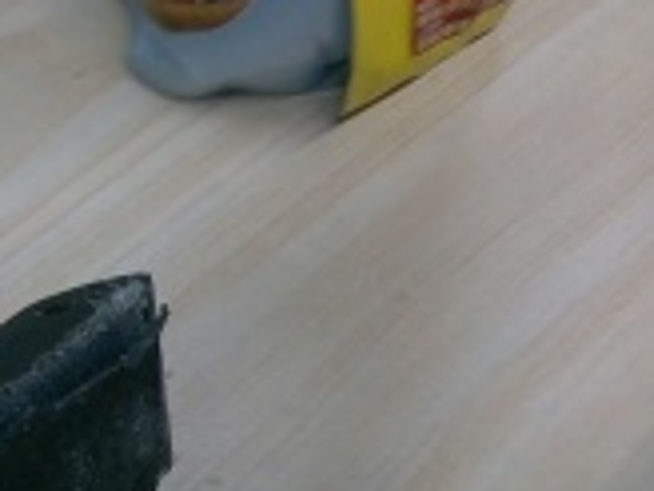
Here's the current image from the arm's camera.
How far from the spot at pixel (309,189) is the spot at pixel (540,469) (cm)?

Approximately 6.4 centimeters

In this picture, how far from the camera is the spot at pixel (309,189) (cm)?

Approximately 15.9 centimeters

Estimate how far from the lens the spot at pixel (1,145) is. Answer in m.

Approximately 0.165 meters

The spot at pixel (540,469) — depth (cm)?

Approximately 13.0 centimeters

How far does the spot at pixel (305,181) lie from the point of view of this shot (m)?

Approximately 0.160 meters

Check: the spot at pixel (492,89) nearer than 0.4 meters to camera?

Yes

